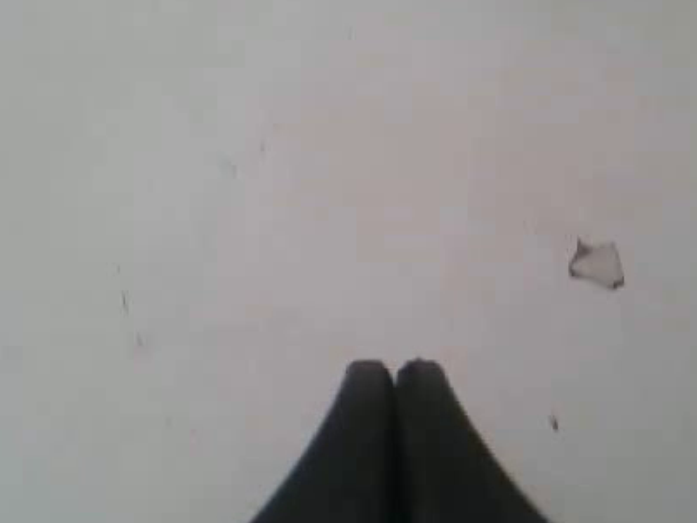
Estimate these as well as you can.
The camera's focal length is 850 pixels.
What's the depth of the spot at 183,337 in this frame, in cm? It's 27 cm away.
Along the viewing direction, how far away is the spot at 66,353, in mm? 259 mm or so.
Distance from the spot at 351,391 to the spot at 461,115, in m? I get 0.26 m.
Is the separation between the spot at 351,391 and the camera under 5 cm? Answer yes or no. No.
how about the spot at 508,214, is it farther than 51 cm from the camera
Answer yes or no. No.
